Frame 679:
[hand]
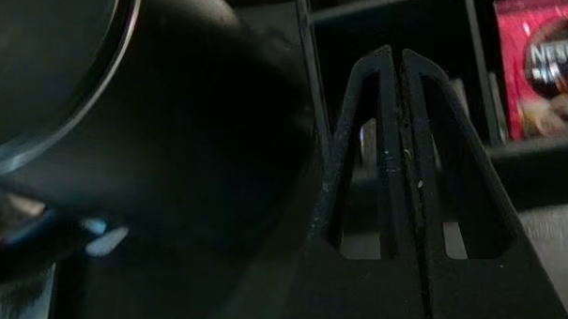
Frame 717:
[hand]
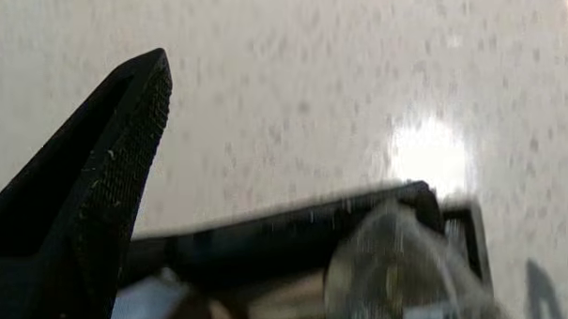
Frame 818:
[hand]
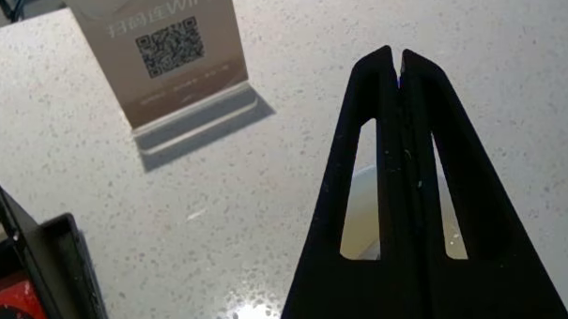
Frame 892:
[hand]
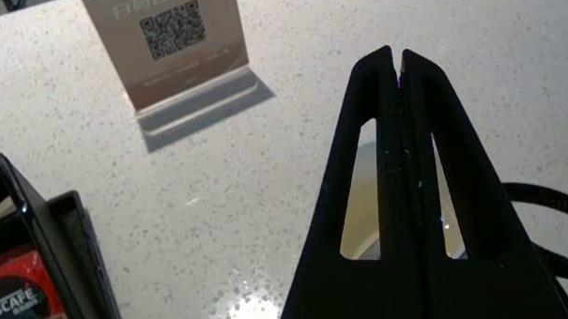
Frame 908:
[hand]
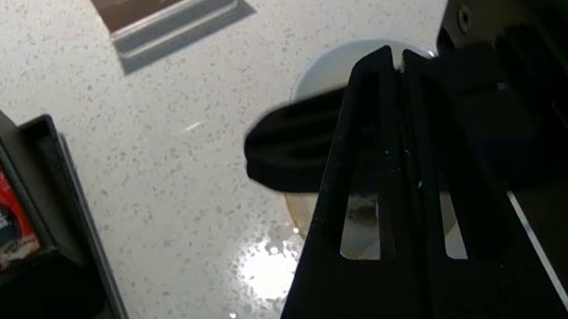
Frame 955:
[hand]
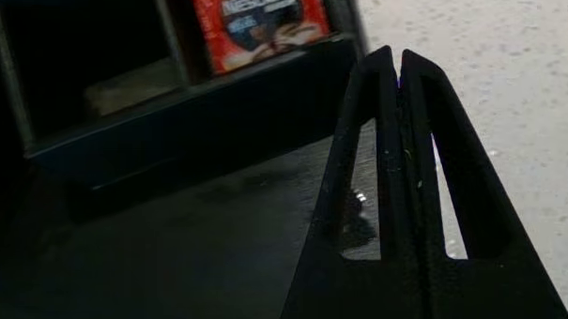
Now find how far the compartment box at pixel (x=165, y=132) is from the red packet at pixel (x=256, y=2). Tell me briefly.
Roughly 8.2 centimeters in a straight line.

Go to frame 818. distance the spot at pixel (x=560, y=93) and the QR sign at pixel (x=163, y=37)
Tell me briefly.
About 32.4 centimeters apart.

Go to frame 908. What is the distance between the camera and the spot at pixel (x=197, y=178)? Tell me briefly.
Approximately 42.8 centimeters.

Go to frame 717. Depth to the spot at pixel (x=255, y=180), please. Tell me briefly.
25.8 centimeters.

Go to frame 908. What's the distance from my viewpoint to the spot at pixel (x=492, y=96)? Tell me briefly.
15.5 centimeters.

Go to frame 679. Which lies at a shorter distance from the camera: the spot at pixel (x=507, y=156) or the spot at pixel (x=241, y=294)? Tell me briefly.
It's the spot at pixel (x=507, y=156).

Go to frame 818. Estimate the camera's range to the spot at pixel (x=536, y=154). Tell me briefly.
Estimated at 46.5 centimeters.

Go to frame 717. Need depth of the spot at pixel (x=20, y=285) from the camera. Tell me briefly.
Estimated at 7.7 centimeters.

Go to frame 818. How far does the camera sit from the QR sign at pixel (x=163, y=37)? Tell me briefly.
43.2 centimeters.

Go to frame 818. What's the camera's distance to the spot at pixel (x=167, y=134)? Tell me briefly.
Approximately 49.9 centimeters.

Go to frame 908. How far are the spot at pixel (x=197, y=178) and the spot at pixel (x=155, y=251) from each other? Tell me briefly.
It's about 5.5 centimeters.

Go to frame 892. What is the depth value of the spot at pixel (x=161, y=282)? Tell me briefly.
It's 44.4 centimeters away.

